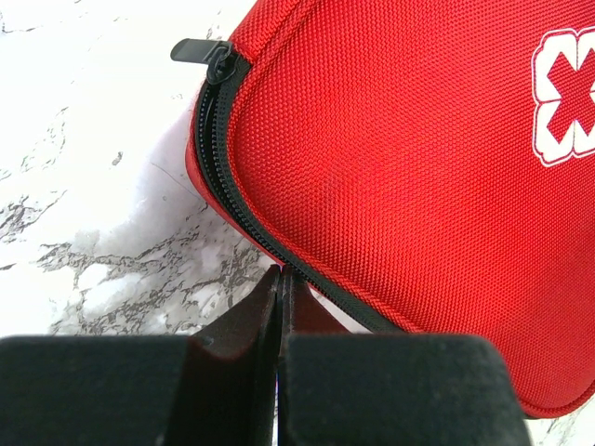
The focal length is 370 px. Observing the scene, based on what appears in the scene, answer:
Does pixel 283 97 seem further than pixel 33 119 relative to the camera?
No

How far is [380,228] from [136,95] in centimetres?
14.7

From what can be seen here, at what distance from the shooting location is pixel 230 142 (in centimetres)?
11.5

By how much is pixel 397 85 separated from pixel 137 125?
13.6 centimetres

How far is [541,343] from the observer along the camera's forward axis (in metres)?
0.165

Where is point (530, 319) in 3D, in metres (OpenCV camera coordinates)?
(0.102, 0.041, 0.160)

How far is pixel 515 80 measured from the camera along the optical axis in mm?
141

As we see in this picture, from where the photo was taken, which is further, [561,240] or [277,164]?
[561,240]

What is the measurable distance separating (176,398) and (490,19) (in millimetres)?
162

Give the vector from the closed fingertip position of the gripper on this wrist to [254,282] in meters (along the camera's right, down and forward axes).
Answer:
(-0.021, 0.015, 0.072)

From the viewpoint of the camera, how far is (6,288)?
0.589ft

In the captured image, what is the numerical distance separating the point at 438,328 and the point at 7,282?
20.4cm

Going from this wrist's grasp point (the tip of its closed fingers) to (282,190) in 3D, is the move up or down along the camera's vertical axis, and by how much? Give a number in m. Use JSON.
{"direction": "up", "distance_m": 0.031}

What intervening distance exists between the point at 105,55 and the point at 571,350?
0.272m

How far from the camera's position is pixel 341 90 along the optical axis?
0.122 metres

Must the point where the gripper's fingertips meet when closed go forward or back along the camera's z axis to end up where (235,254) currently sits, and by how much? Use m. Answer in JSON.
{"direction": "forward", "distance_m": 0.066}

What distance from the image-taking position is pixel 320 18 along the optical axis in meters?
0.121

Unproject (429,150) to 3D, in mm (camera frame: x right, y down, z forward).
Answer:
(47, -29, 133)

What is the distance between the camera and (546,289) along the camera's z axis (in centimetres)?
16.2

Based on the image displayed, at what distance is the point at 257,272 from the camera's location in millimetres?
221

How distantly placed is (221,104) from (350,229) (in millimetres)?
59

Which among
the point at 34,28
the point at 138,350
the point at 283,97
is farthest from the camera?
the point at 34,28

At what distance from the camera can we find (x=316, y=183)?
0.122 metres

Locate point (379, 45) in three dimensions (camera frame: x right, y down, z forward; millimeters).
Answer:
(27, -63, 125)

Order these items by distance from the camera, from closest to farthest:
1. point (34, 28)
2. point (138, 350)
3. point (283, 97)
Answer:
point (138, 350), point (283, 97), point (34, 28)

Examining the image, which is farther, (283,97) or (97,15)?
(97,15)

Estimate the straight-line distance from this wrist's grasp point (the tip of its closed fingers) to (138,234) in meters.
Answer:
0.095
